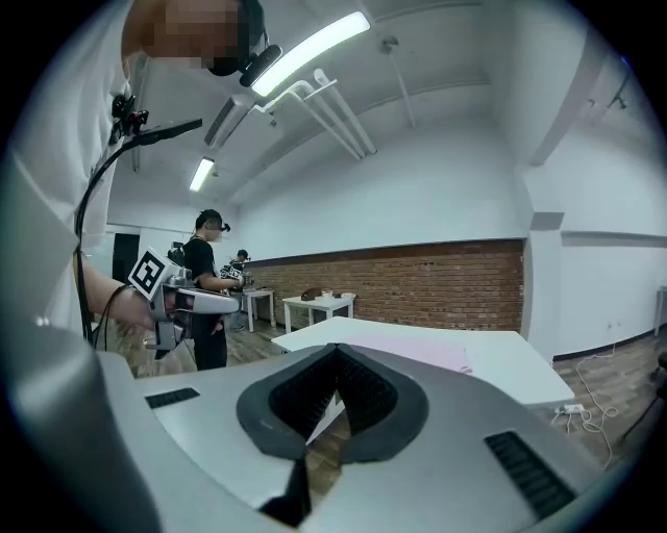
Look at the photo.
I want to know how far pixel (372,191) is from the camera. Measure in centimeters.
191.4
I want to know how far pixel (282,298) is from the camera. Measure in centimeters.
300.1
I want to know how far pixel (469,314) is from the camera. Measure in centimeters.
140.1
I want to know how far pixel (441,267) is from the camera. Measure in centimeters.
159.5
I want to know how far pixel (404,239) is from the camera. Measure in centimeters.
170.8
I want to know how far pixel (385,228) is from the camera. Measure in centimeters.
183.3
